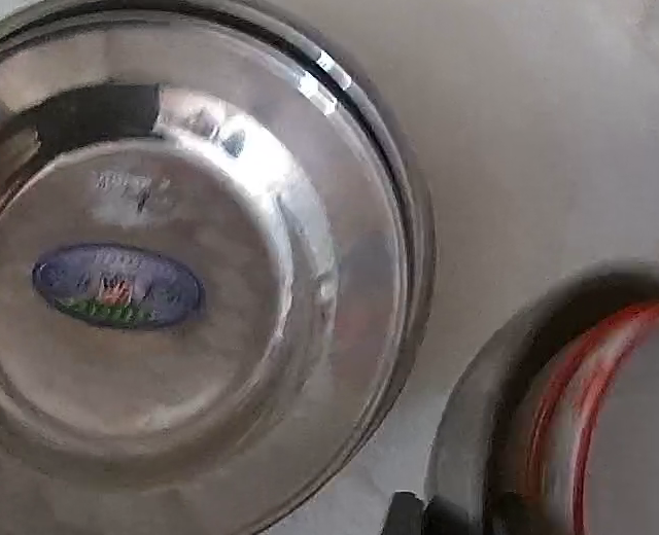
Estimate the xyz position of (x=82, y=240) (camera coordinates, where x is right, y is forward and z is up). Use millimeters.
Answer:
(-74, 221, 9)

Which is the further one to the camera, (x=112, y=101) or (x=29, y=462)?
(x=112, y=101)

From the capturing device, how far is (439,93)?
0.272 meters

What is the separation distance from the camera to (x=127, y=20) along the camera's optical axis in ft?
0.732

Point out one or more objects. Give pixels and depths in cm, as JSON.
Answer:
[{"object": "free steel bowl", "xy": [122, 281], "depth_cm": 22.0}]

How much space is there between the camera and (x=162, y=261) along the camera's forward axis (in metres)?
0.225

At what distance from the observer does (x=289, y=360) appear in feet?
0.716

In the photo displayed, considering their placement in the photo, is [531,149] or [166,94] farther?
[531,149]

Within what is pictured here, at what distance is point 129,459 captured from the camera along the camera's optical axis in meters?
0.199

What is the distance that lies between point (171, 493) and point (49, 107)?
0.119m

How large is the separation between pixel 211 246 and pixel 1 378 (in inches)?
2.91

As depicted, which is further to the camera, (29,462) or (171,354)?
(171,354)

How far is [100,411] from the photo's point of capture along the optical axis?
8.13 inches

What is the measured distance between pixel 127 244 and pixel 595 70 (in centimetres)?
19.6

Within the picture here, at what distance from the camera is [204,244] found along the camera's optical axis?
0.752ft

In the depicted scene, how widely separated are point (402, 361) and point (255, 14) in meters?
0.117

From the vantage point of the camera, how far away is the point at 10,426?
0.193 m

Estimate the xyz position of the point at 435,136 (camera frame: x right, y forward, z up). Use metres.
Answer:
(0.036, 0.266, 0.047)
